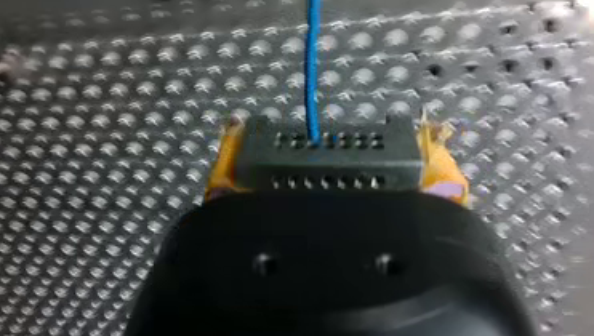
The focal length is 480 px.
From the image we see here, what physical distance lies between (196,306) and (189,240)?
0.015 metres

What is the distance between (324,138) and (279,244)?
54 mm

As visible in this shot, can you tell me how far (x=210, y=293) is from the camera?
0.238 ft

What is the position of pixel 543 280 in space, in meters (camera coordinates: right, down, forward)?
(0.159, 0.073, 0.304)

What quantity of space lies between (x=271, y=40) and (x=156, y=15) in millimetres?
73

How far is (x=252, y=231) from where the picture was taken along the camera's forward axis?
0.277 feet

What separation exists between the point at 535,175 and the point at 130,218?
0.912ft

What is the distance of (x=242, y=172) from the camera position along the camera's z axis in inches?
4.82

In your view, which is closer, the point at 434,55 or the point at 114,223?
the point at 434,55

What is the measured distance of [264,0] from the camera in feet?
0.922

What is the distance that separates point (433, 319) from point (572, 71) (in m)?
0.242

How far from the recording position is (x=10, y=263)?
403 mm

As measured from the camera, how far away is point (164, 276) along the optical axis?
0.080 meters

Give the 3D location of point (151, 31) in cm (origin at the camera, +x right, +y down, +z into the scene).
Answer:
(-9.0, -8.4, 30.3)

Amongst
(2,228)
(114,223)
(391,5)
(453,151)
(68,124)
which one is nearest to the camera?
(391,5)

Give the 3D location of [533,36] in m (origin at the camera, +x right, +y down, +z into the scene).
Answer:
(0.127, -0.071, 0.256)

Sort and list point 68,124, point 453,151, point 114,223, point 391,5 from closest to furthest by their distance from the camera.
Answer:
point 391,5 → point 453,151 → point 68,124 → point 114,223

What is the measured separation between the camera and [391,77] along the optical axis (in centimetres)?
28.0

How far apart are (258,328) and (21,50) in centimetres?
33.0

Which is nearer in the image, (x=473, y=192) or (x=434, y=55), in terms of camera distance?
(x=434, y=55)

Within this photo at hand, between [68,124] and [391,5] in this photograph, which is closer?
[391,5]

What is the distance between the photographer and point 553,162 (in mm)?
277

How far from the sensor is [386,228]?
83 mm
